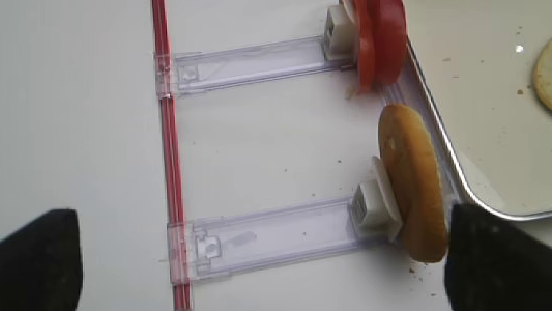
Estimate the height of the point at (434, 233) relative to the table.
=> 7.1 cm
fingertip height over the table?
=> 20.4 cm
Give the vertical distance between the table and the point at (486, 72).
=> 0.0 cm
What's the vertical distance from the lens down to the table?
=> 32.3 cm
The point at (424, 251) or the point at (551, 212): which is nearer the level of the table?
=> the point at (551, 212)
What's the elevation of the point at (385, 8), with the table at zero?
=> 5.9 cm
